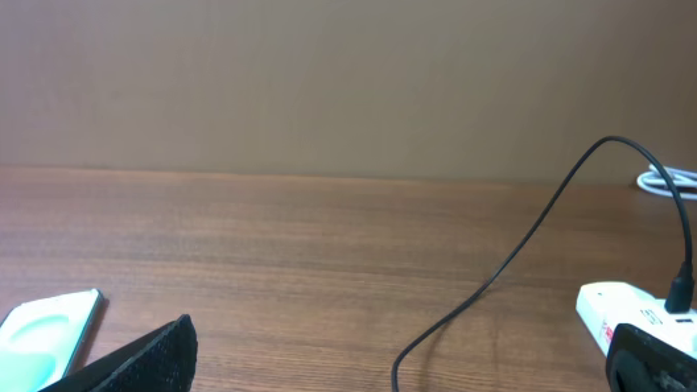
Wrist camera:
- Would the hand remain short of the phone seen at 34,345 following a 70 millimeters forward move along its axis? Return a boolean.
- True
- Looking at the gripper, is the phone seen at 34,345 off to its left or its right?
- Left
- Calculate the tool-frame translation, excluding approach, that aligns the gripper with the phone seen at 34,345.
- Left: 286 millimeters and down: 177 millimeters
